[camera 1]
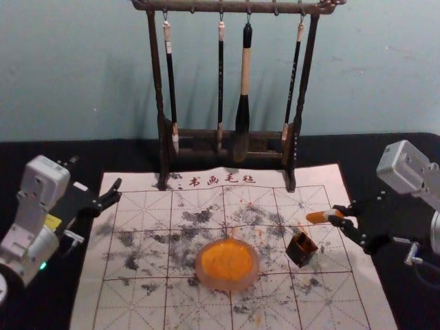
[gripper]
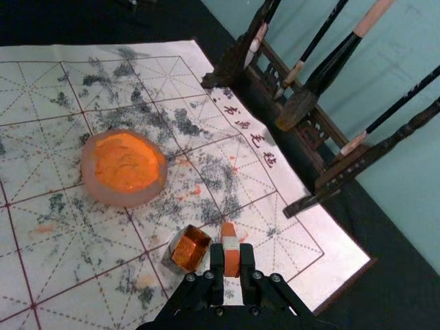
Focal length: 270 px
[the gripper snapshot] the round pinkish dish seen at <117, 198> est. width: 9.2cm
